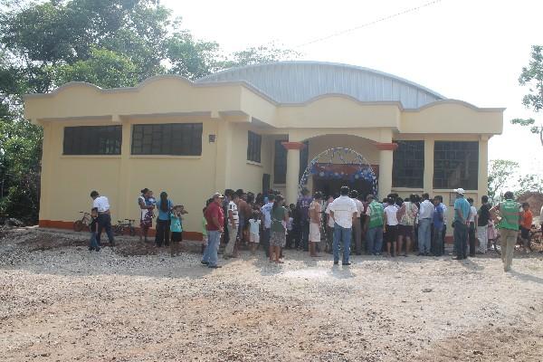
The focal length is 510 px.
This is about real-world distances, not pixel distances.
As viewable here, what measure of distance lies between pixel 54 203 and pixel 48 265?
713 centimetres

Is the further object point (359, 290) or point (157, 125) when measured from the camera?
point (157, 125)

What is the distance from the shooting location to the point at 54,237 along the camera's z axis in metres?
15.0

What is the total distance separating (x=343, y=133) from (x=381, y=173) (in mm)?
1720

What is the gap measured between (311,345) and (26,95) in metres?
15.4

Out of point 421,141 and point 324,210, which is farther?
point 421,141

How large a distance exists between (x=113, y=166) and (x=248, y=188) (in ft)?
14.4

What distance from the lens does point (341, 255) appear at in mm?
12547

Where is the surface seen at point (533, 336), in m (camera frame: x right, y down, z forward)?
(3.15, 1.87, 6.11)

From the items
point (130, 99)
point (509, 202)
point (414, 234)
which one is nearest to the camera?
point (509, 202)

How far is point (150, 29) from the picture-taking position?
35.4 m

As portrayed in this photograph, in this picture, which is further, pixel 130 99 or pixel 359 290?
pixel 130 99

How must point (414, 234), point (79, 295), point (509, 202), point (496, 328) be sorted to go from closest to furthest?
point (496, 328) < point (79, 295) < point (509, 202) < point (414, 234)

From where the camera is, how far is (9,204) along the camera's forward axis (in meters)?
20.6

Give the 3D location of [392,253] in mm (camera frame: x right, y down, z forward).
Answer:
(3009, 1815, 12656)

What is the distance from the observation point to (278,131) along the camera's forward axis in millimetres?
16719

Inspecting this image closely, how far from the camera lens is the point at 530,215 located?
13.8 meters

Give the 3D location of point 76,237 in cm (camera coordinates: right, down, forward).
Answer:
(-578, 168, 1505)

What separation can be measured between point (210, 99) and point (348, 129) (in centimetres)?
443

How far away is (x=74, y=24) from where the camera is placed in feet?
101

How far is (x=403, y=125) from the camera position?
16656mm

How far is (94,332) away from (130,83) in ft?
67.9

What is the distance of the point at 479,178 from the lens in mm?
16359
